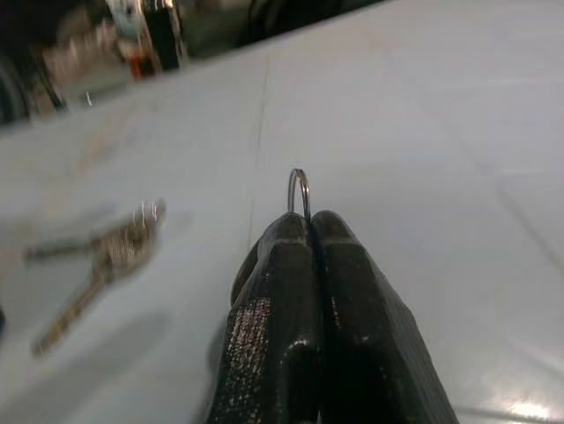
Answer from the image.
The spot at (17,326) and the spot at (366,291): which is further from the camera?

The spot at (17,326).

The spot at (149,153) and the spot at (554,235): which is further from the camera?

The spot at (149,153).

The spot at (110,335) and the spot at (302,78): which is further from the camera?

The spot at (302,78).

